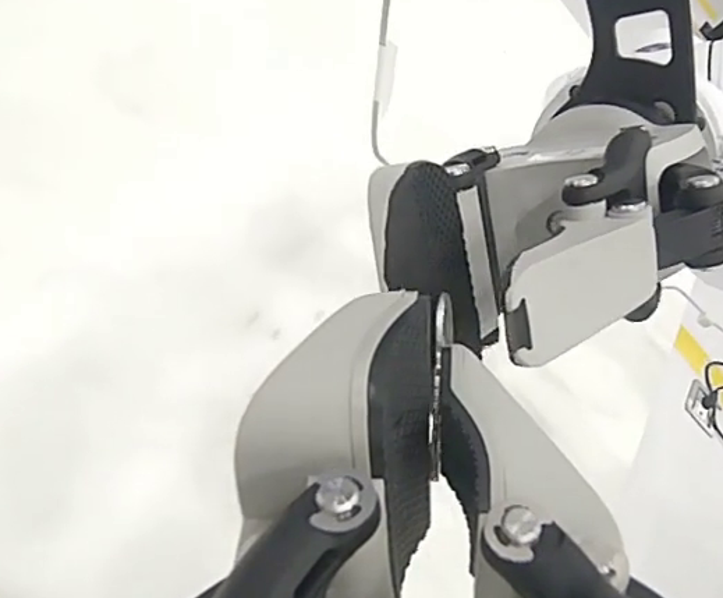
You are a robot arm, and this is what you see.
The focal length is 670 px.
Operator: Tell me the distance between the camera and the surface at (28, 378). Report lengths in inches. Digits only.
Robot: 11.0
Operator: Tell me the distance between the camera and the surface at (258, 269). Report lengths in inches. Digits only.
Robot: 13.9
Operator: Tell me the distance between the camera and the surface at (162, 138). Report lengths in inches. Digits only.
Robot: 14.0
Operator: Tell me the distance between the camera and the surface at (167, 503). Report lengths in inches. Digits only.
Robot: 11.2
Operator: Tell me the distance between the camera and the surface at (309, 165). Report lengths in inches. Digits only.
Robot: 15.7
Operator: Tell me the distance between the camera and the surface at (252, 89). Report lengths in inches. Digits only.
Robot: 15.8
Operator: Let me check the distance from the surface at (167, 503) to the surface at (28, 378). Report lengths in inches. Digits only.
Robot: 3.0
